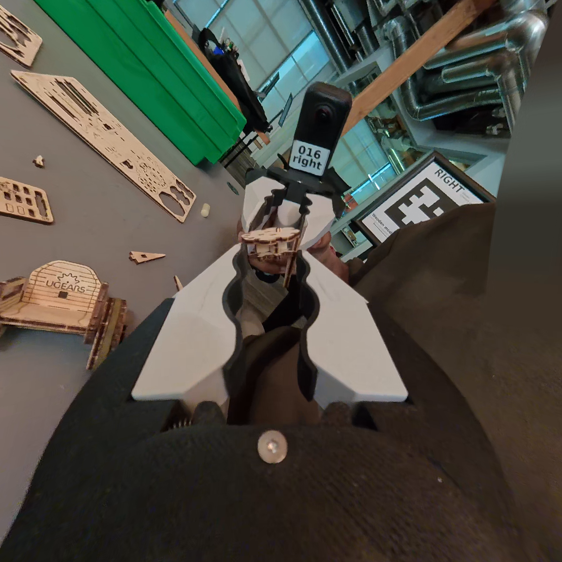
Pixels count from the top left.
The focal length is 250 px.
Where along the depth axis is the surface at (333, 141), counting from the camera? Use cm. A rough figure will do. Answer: 25
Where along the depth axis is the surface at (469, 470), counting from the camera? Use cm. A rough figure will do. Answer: 5
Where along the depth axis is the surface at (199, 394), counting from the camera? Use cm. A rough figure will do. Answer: 6
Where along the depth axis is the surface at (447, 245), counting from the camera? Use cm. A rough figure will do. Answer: 29
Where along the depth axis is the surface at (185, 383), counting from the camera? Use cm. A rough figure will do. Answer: 7
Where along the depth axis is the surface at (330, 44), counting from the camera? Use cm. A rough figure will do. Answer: 468
